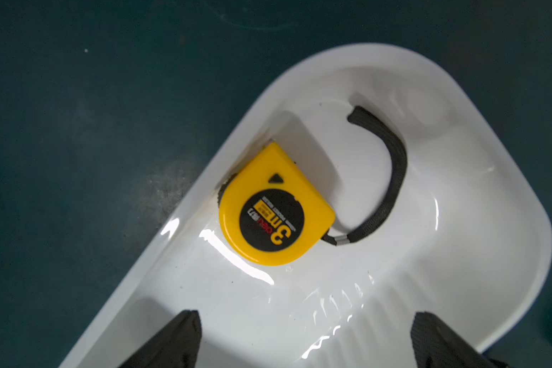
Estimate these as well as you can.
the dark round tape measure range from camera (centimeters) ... 13
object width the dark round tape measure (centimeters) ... 3
